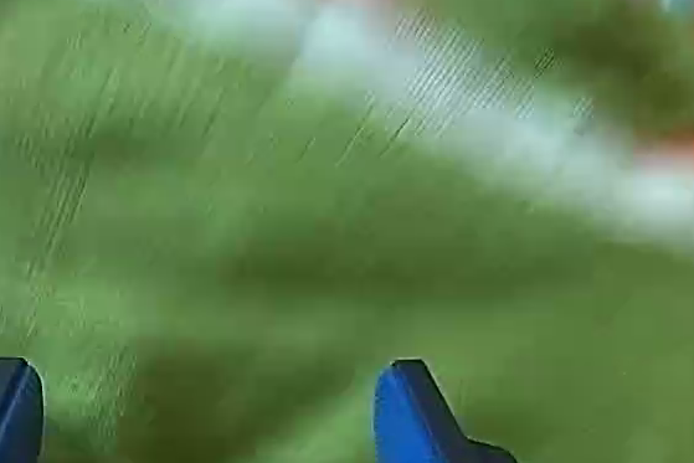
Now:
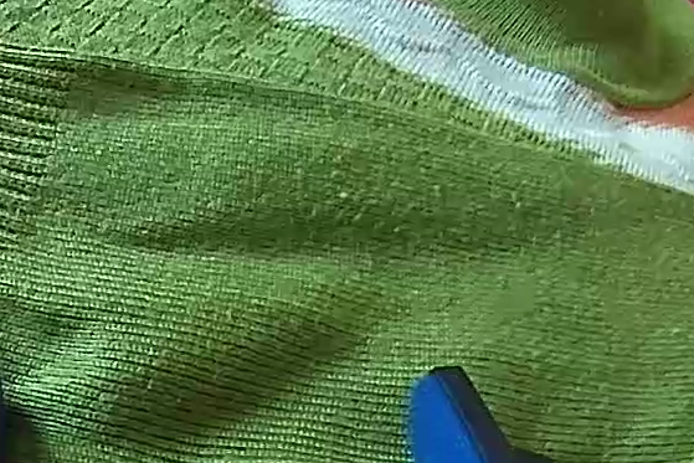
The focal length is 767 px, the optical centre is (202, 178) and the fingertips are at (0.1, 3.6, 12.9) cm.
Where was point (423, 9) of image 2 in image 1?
[437, 55]
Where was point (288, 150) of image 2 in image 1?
[304, 197]
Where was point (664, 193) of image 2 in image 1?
[655, 240]
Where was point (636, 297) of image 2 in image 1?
[636, 337]
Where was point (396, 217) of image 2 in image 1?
[406, 261]
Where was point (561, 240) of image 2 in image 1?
[564, 282]
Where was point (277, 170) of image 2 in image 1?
[294, 215]
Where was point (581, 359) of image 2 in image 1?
[580, 395]
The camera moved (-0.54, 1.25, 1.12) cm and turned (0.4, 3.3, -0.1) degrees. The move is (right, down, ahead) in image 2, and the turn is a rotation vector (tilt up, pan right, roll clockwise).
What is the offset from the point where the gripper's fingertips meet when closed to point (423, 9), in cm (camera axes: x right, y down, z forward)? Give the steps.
Same point in image 1: (437, 55)
Lens distortion: small
Without the rotation = (437, 55) rotated by (-0.4, -3.3, 0.1) degrees = (389, 63)
Disparity in y = 63 - 9 = 54 px
Pixels from centre = 63 - 178 = -115 px
Depth = (focal length * move down - pixels from centre * move ahead) / disparity = (767 * 1.25 - (-115) * 1.12) / 54 = (958.75 - (-128.8)) / 54 = 1087.55 / 54 = 20.1 cm
Right of the camera: about 6.1 cm
Down from the camera: about -4.7 cm
From the fingertips = (right, down, depth) - fingertips = (6.1, -4.7, 20.1) - (0.1, 3.6, 12.9) = (6.0, -8.3, 7.2) cm
Is that point where the fingertips would close? no
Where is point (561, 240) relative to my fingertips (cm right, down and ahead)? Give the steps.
Same point in image 1: (564, 282)
Lens distortion: noticeable, but triangulation still works here
Without the rotation = (564, 282) rotated by (-0.4, -3.3, 0.1) degrees = (511, 285)
Disparity in x = 511 - 561 = -50 px
Pixels from centre = 511 - 202 = 309 px
Depth = (focal length * move right - pixels from centre * move ahead) / disparity = (767 * (-0.54) - 309 * 1.12) / (-50) = (-414.18 - 346.08) / (-50) = -760.26 / (-50) = 15.2 cm
Right of the camera: about 7.7 cm
Down from the camera: about 1.3 cm
From the fingertips = (right, down, depth) - fingertips = (7.7, 1.3, 15.2) - (0.1, 3.6, 12.9) = (7.6, -2.3, 2.3) cm
Is that point where the fingertips would close? no
